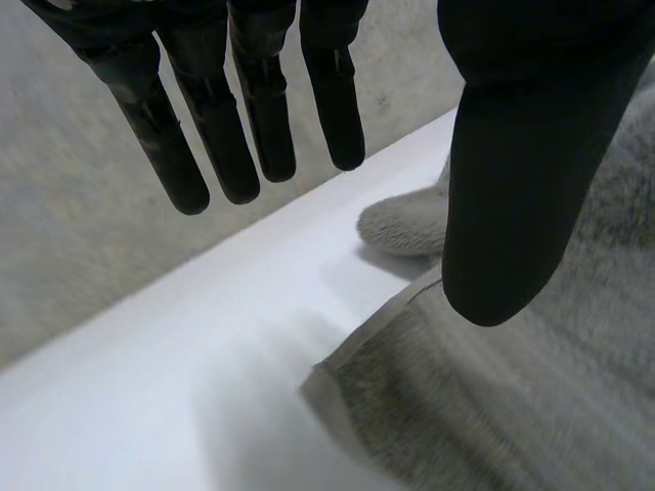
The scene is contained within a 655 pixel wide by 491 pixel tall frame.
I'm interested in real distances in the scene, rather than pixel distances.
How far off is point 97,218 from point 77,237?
3.6 cm

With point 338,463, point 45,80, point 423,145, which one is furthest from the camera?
point 423,145

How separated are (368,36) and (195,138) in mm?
345

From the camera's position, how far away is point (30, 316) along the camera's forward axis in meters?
0.52

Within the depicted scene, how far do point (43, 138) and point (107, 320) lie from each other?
24.4 centimetres

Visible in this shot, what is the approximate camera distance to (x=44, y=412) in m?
0.41

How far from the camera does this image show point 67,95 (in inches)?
19.77

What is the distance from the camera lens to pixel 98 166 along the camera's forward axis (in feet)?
1.74

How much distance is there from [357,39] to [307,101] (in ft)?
0.46

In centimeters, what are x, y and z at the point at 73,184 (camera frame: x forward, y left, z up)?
(52.2, 33.4, 8.4)

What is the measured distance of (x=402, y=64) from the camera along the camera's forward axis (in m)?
0.72

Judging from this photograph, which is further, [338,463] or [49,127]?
[49,127]

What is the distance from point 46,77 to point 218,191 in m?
0.25

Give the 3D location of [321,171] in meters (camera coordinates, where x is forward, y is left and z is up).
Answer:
(0.681, 0.011, 0.131)

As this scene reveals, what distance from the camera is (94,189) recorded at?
533mm

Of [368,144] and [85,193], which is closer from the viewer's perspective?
[85,193]

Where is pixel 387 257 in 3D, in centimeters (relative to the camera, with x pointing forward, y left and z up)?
(42.5, -6.2, -0.9)

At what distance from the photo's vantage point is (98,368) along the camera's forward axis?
0.44 m

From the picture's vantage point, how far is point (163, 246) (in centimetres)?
58.5

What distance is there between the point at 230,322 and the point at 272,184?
0.948ft

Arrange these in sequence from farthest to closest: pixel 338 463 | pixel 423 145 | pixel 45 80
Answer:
pixel 423 145 → pixel 45 80 → pixel 338 463

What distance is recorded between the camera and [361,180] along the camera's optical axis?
0.63 m
